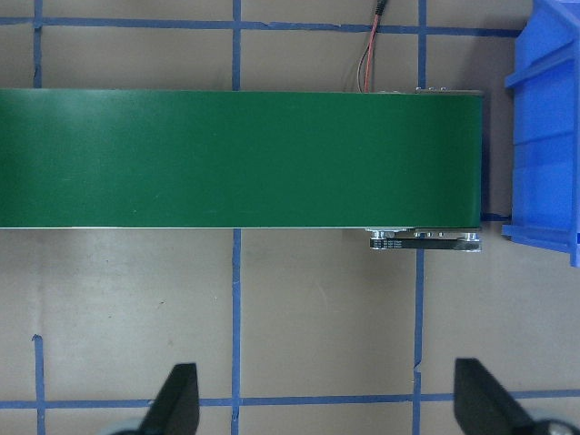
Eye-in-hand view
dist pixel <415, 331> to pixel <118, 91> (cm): 46.1
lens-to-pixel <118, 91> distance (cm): 45.7
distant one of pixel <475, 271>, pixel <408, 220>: pixel <475, 271>
